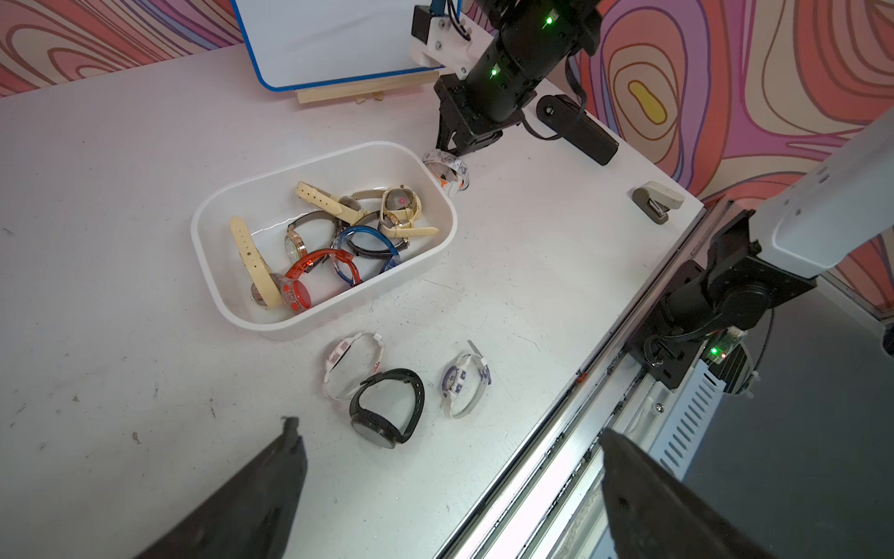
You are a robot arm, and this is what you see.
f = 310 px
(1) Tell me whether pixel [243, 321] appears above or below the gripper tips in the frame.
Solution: above
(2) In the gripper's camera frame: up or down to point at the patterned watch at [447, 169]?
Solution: up
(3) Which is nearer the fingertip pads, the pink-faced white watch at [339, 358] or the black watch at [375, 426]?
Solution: black watch
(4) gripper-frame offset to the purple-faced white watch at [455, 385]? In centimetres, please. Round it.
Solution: 1 right, 14 down, 16 forward
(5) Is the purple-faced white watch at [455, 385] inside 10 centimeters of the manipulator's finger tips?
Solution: no
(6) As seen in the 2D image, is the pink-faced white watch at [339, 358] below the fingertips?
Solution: no
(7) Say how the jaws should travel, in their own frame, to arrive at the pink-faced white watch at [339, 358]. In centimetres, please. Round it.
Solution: 10 left, 11 down, 17 forward
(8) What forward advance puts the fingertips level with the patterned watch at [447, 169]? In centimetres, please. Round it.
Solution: 35
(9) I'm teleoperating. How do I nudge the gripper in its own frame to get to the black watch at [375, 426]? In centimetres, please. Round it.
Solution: 6 left, 13 down, 12 forward
